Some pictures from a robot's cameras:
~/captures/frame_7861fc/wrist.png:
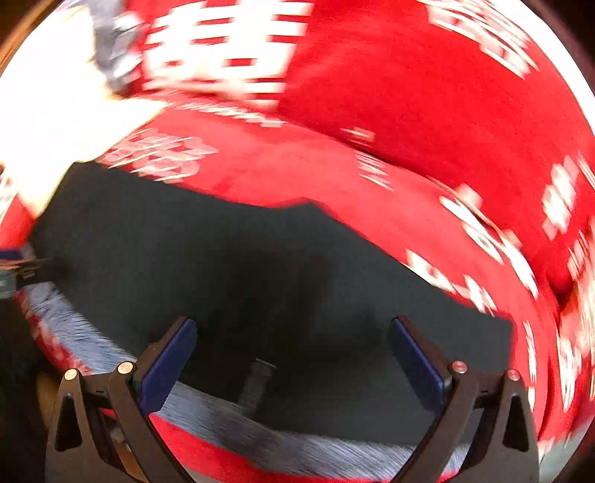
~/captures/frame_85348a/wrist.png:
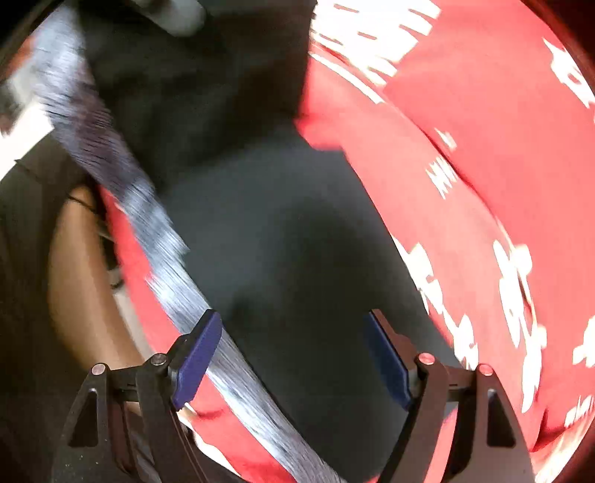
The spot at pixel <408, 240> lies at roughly 212 millimeters from the camera.
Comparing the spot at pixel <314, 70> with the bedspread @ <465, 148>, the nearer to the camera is the bedspread @ <465, 148>.
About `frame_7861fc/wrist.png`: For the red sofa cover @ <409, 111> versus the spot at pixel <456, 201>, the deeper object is the spot at pixel <456, 201>.
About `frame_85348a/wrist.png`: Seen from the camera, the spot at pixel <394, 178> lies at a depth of 247 millimeters.
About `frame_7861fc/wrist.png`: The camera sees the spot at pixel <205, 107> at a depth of 351 millimeters.
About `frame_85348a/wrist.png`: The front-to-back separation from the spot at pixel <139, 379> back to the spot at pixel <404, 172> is 205 millimeters.
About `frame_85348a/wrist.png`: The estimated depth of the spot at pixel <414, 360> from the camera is 71 millimeters.
